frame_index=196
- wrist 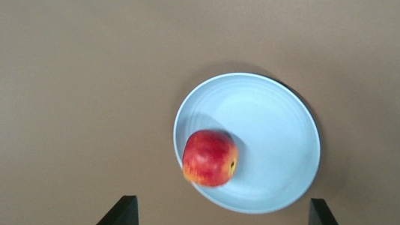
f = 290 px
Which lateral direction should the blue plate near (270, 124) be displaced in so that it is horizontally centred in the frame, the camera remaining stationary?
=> Left
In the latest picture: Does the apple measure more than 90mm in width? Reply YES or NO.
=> NO
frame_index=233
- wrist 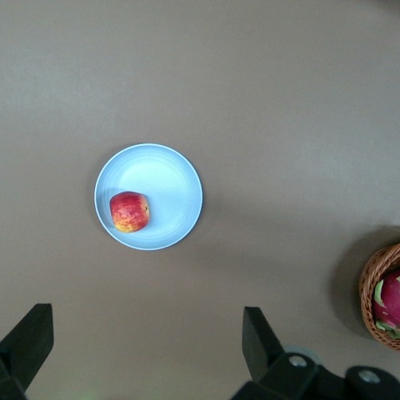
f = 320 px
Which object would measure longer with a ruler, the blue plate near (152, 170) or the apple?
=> The blue plate
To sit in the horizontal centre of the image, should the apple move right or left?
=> Right
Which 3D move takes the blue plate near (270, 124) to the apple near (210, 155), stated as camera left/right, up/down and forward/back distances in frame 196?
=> Left by 76mm, then down by 34mm, then back by 34mm
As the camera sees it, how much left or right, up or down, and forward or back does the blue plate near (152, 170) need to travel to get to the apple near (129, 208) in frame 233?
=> Left by 36mm, then down by 71mm, then back by 53mm
